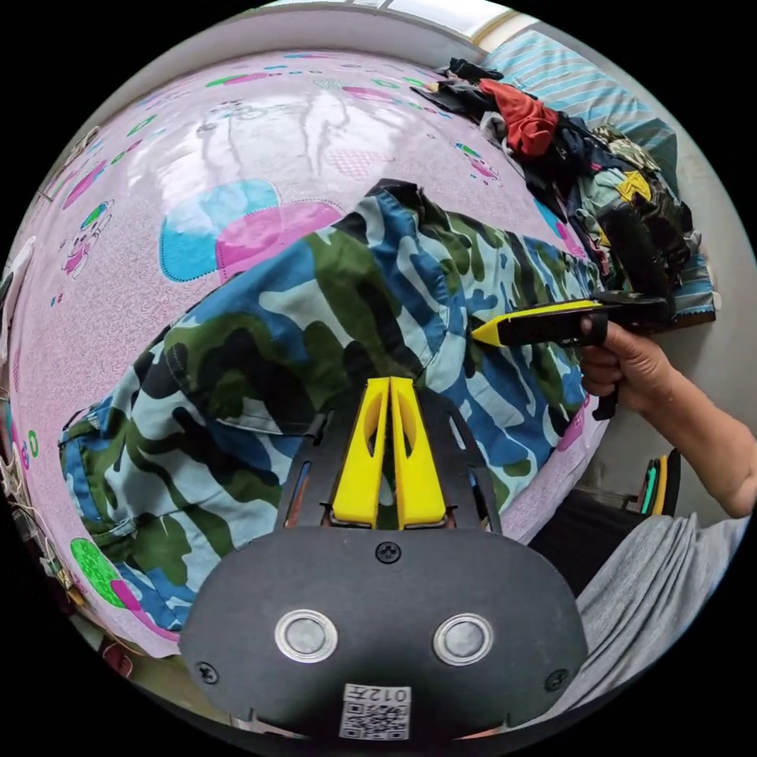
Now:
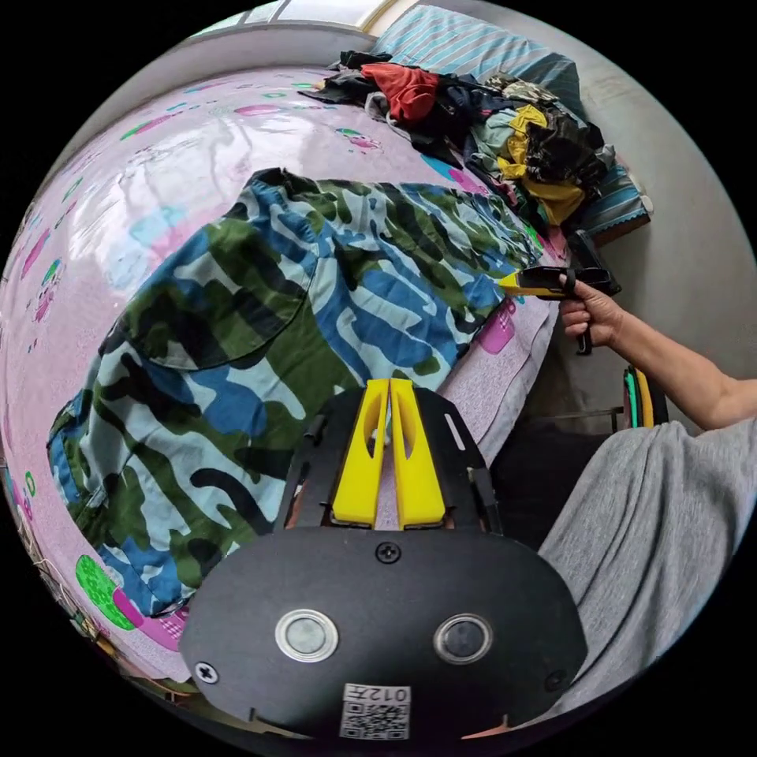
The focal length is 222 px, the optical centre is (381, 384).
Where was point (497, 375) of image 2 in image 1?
[557, 472]
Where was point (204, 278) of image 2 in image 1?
[304, 318]
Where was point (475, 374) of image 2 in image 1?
[543, 473]
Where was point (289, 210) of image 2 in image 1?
[422, 248]
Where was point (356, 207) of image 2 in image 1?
[489, 262]
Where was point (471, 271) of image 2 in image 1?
[566, 360]
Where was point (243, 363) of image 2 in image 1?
hidden
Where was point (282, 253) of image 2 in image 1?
[404, 305]
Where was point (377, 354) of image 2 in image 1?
hidden
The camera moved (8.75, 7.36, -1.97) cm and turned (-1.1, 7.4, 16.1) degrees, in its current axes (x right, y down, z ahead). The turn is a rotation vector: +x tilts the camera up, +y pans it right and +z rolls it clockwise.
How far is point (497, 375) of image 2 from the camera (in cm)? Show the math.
Same point in image 1: (557, 472)
Lens distortion: too large to triangulate
Depth by eye ≈ 33.6 cm
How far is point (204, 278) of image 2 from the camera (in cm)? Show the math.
Same point in image 1: (304, 318)
Lens distortion: too large to triangulate
Depth by eye ≈ 16.2 cm
